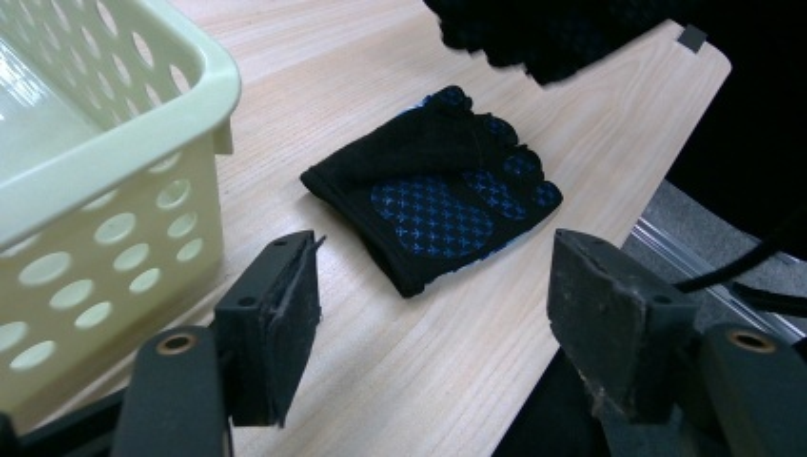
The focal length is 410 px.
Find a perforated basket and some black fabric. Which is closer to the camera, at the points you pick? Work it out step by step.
Perforated basket: pixel (122, 86), depth ≈ 12.7 cm
Black fabric: pixel (434, 185), depth ≈ 18.7 cm
Depths: 12.7 < 18.7
Closer to the camera: perforated basket
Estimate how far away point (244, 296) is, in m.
0.070
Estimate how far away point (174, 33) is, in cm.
9.3
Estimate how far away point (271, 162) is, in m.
0.184
